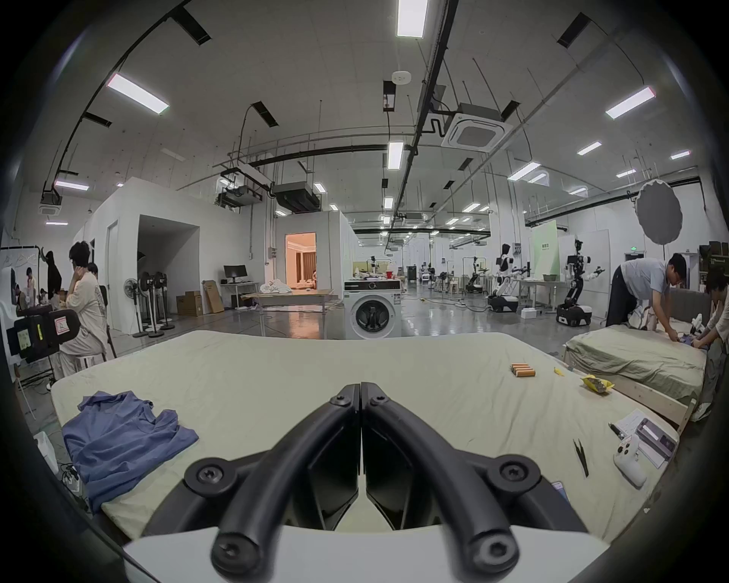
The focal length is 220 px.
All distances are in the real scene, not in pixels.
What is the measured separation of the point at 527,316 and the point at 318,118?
704.4 cm

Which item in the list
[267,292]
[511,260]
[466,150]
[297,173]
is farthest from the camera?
[297,173]

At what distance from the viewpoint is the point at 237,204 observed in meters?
5.840

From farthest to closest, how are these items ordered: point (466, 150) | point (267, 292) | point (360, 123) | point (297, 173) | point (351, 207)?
point (351, 207), point (297, 173), point (466, 150), point (360, 123), point (267, 292)

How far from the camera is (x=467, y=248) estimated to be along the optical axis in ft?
26.543

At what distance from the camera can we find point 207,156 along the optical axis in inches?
202.70

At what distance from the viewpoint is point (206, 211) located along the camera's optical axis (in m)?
4.588

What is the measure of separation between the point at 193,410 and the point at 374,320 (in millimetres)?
2051

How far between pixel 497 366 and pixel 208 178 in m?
9.758

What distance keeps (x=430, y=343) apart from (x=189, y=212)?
602.5 cm

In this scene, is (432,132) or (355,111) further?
(355,111)

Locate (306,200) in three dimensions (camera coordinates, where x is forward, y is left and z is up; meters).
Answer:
(6.036, 1.767, 2.792)

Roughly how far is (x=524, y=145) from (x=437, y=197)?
16.228 ft

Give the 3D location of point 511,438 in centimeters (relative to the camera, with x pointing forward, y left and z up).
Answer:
(32.2, -31.6, -31.6)

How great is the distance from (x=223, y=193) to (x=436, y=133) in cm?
681.3

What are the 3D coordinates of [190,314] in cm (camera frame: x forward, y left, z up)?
(437.2, 448.4, -58.7)

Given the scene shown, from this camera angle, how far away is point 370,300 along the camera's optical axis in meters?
2.197

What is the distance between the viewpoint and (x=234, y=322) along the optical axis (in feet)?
12.967

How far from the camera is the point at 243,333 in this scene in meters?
3.232

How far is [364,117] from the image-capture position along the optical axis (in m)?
4.704

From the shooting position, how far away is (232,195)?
5245mm

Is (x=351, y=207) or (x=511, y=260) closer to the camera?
(x=511, y=260)

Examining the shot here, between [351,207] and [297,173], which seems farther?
[351,207]
